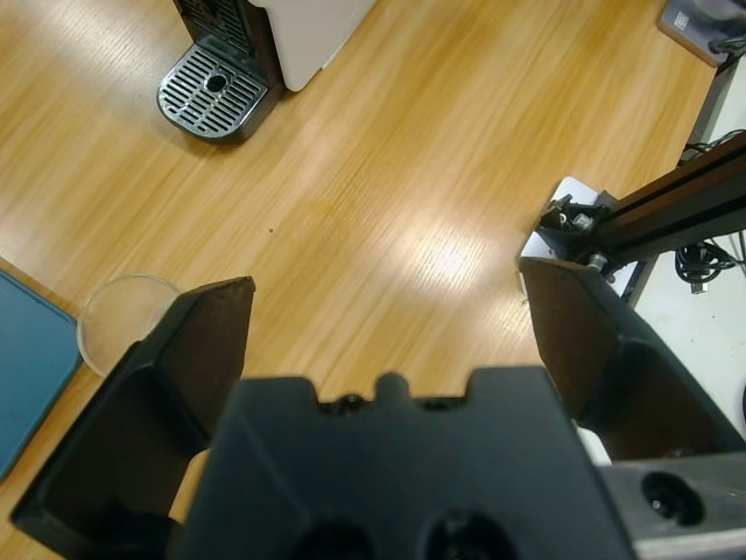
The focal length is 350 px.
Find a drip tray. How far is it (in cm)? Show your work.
Pixel: (208, 98)
Edge pixels: (168, 74), (254, 123)
Apparent size = √((254 - 168)² + (123 - 74)²) = 99 px
True size ≈ 8.7 cm
Depth = focal length · true size / apparent size = 350 · 8.7 / 99 = 30.8 cm
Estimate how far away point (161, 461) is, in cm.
7.8
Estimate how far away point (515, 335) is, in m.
0.343
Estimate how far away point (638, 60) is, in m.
0.400
